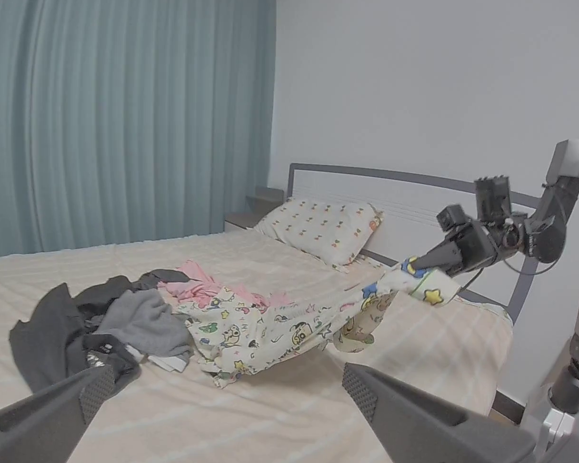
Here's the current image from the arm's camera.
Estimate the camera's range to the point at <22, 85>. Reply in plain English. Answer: That's 0.72 m.
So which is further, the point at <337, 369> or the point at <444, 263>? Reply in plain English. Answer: My answer is the point at <337, 369>.
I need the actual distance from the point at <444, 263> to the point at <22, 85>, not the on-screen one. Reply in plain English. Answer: I'd say 1.89 m.
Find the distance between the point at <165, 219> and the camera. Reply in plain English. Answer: It's roughly 1.52 m from the lens.
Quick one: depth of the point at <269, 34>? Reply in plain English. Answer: About 1.68 m.
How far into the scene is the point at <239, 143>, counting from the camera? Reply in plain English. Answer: Close to 1.81 m.
